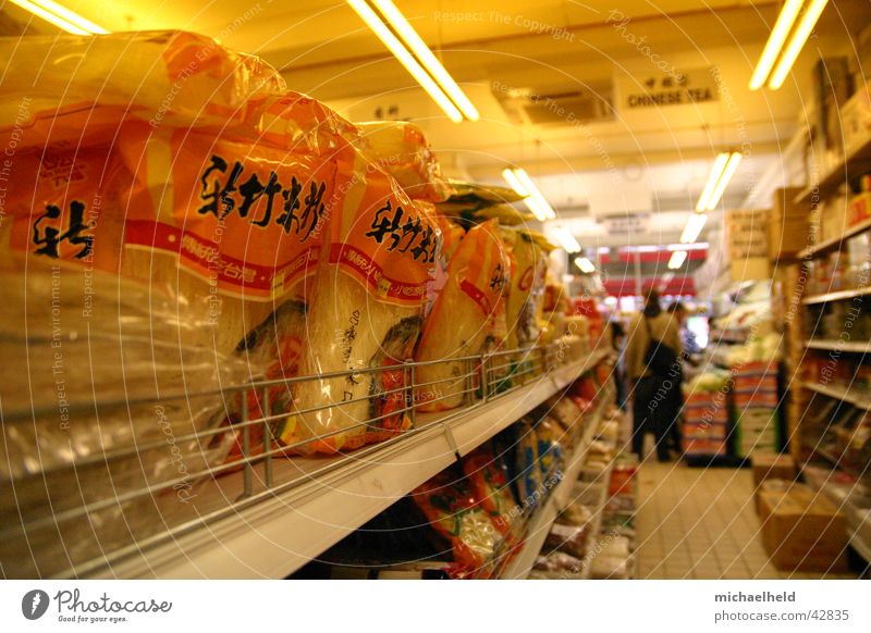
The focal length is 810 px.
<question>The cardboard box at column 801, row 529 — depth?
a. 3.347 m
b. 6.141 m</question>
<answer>a</answer>
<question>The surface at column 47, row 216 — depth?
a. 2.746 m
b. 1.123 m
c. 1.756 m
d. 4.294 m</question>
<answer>b</answer>
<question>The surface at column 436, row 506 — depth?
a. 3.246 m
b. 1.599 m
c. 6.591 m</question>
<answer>b</answer>
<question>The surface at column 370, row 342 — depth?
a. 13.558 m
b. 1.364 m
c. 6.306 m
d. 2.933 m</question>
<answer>b</answer>
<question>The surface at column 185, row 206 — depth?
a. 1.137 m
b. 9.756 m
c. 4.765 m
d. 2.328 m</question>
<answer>a</answer>
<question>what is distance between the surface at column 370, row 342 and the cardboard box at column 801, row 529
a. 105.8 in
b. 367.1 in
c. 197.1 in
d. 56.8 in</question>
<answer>a</answer>
